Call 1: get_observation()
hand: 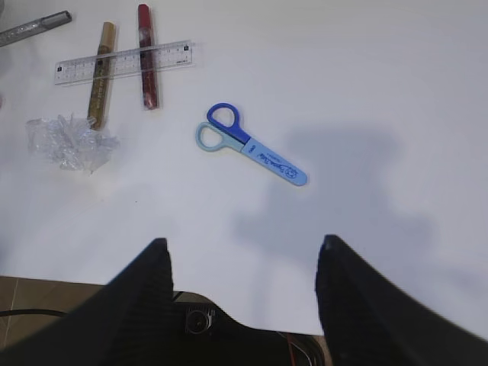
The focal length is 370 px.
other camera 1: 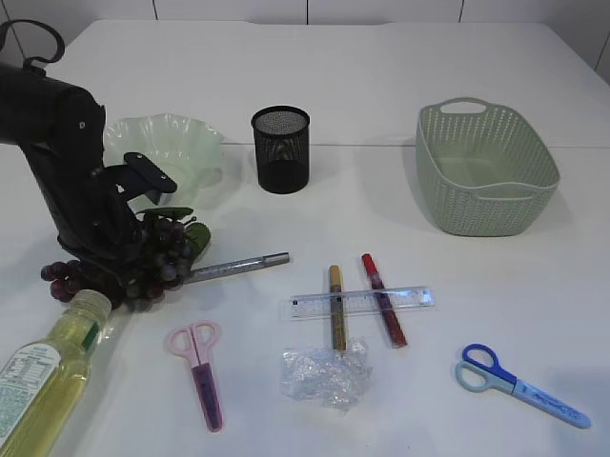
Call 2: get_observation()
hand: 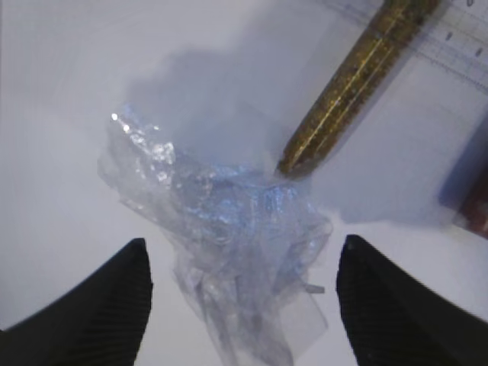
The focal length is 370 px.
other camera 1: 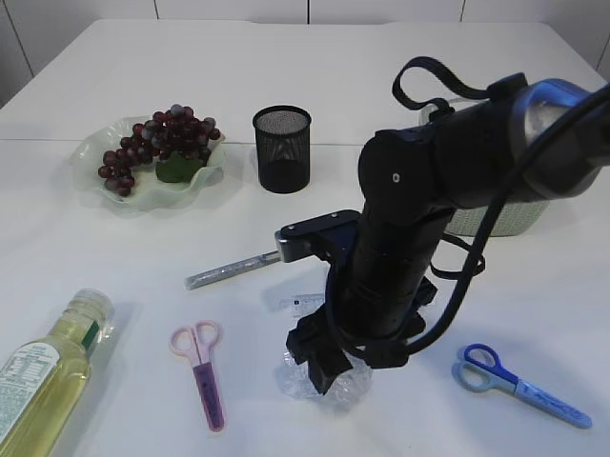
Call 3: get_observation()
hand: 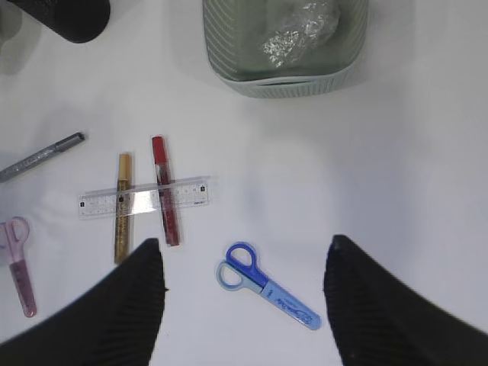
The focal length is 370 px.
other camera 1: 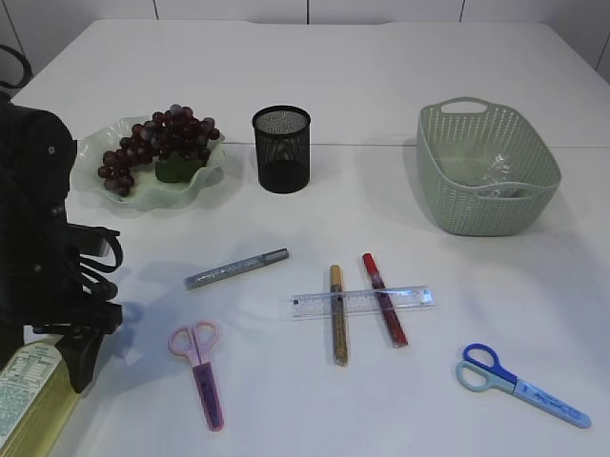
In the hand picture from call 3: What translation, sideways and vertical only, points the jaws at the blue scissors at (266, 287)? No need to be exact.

Right: 3 cm; down: 21 cm.

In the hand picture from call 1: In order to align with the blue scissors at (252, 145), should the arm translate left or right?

Right.

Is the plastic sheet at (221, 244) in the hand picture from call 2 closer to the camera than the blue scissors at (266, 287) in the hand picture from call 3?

Yes.

